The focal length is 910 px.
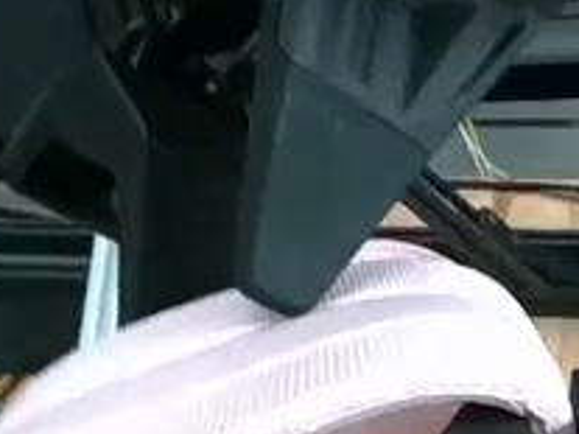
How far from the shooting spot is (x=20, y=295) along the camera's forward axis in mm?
661

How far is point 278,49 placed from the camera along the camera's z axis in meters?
0.15

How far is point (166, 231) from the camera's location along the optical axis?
204 mm

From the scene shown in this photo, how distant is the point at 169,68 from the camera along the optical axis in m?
0.22

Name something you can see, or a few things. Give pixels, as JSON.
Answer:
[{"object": "strap", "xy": [255, 410]}]
